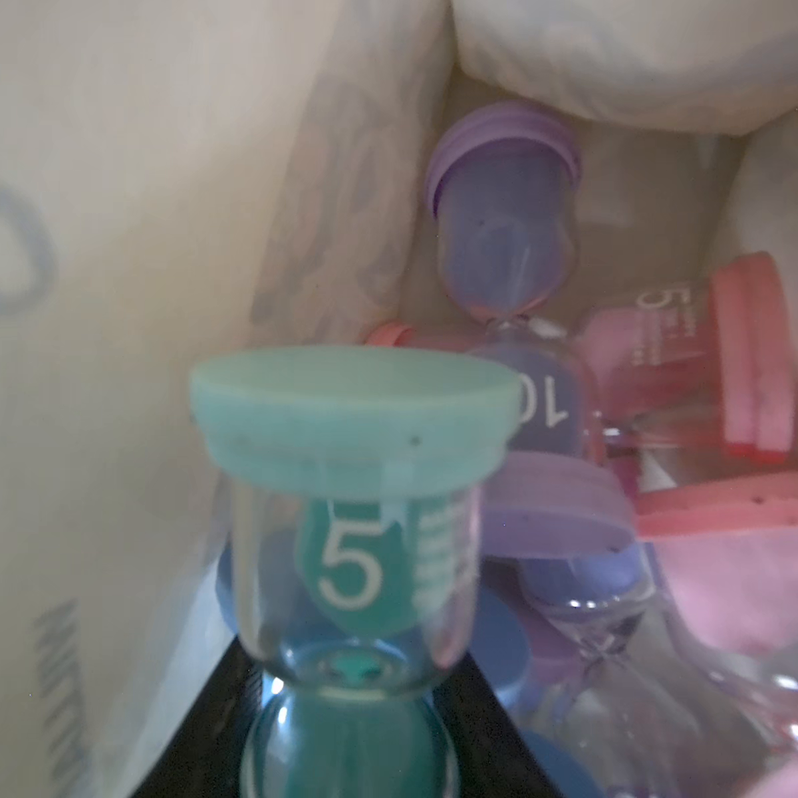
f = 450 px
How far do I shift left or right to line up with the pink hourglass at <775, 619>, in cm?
right 8.6 cm
